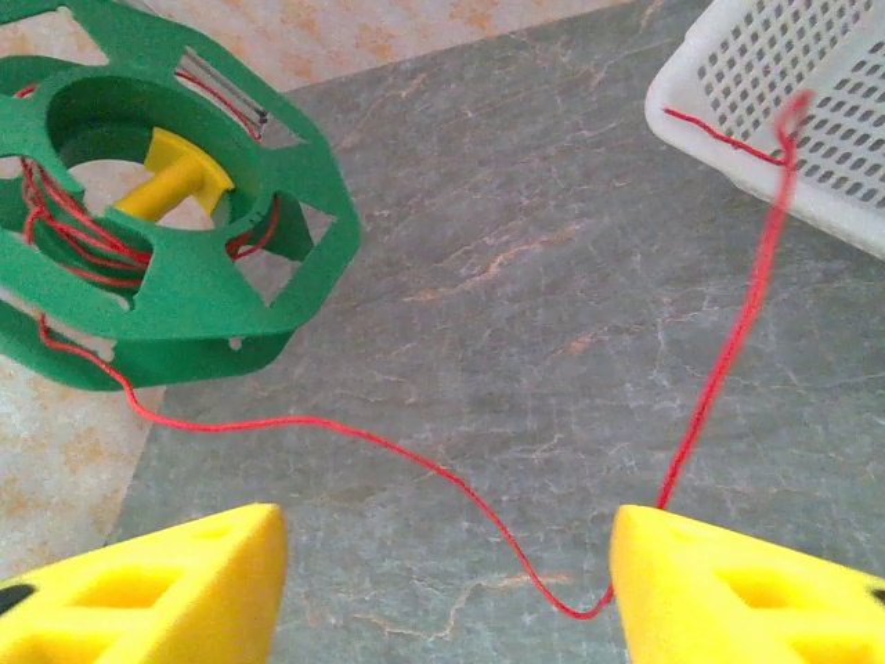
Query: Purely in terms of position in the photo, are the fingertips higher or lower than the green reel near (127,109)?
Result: lower
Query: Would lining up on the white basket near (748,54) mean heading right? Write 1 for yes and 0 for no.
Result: 1
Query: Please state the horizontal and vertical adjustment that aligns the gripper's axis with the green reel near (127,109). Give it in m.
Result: left: 0.206, up: 0.048
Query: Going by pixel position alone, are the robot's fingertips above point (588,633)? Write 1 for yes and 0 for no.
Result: 1
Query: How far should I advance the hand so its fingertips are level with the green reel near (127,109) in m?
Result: 0.302
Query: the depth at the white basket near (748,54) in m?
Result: 0.344
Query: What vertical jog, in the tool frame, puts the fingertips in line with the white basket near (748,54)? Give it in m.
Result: up: 0.080
